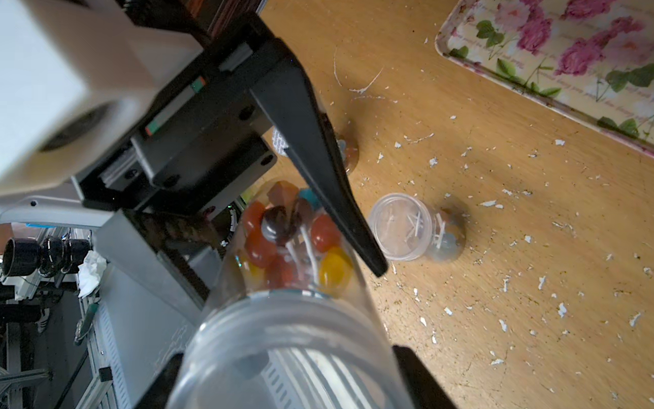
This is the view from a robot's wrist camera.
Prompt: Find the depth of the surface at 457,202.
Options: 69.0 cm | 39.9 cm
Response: 39.9 cm

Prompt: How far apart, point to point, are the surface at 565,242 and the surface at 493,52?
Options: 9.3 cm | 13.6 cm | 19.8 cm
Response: 19.8 cm

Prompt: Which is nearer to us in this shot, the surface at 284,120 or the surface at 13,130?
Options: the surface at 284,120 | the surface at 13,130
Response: the surface at 13,130

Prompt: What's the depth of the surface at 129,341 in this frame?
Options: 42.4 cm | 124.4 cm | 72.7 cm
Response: 72.7 cm

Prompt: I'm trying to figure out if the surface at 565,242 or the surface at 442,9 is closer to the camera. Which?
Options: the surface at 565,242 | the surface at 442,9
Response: the surface at 565,242

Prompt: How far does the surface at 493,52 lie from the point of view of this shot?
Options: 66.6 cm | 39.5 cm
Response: 39.5 cm

